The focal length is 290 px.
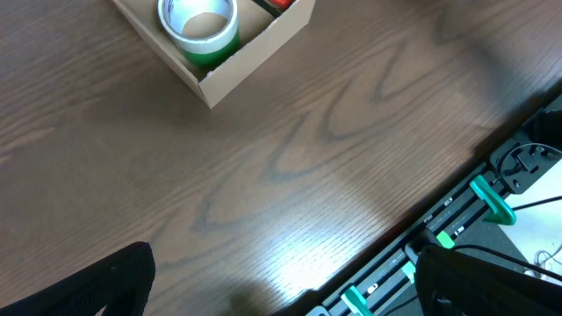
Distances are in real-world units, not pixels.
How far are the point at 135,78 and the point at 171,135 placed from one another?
3.69 inches

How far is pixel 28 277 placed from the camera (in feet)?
1.14

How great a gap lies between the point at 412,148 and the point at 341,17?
21.9 centimetres

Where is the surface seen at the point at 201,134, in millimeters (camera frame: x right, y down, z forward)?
(-110, -33, 386)

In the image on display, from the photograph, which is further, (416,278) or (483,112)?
(483,112)

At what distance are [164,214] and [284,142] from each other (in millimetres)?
185

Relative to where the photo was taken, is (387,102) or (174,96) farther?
(387,102)

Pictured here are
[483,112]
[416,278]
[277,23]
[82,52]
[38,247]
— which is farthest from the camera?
[483,112]

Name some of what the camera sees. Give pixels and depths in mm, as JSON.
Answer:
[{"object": "green tape roll", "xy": [200, 22], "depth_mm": 400}]

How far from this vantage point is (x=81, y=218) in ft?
1.19

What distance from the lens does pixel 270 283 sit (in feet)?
1.22

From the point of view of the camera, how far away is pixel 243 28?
1.333ft

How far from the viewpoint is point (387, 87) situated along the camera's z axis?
1.365 ft

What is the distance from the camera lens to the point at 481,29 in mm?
440

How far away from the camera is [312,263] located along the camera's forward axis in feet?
1.25

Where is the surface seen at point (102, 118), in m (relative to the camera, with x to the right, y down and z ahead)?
(-0.240, -0.053, 0.376)

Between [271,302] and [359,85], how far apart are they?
322mm

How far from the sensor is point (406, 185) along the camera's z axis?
15.85 inches
